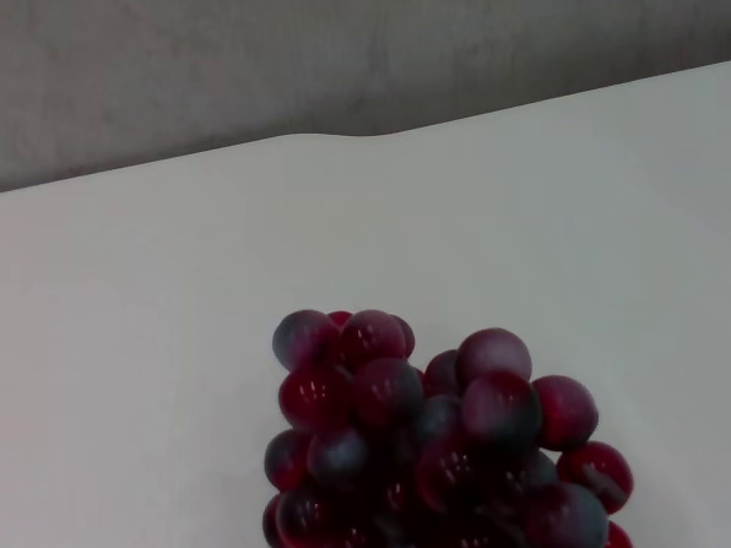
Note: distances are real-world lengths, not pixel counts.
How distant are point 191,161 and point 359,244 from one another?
125 millimetres

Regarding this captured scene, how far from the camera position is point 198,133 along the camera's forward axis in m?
0.417

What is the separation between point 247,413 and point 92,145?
0.701 feet

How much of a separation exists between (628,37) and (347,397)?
34.0cm

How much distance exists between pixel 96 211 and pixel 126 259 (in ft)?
0.157

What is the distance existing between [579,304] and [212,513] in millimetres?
157

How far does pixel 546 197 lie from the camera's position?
35.0 cm

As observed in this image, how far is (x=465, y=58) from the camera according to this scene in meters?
0.427

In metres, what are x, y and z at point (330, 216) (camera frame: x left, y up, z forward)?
(0.017, 0.028, 0.355)

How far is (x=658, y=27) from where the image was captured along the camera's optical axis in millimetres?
444

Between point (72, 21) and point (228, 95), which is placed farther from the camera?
point (228, 95)

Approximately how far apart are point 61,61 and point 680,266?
306mm

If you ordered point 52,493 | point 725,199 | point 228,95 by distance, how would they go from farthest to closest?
point 228,95, point 725,199, point 52,493

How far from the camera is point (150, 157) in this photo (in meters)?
0.421

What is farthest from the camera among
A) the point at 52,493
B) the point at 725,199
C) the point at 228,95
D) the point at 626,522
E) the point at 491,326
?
the point at 228,95

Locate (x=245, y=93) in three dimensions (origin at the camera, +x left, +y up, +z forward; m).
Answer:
(0.065, 0.099, 0.409)

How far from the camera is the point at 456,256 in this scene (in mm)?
323

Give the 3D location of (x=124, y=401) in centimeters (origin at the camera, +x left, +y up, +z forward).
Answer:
(8.9, -4.7, 27.6)

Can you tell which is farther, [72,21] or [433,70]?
[433,70]

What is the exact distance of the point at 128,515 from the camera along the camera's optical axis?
23.8cm

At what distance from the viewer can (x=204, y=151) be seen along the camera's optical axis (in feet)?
1.397

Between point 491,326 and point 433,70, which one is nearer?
point 491,326

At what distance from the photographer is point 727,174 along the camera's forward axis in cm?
35.2
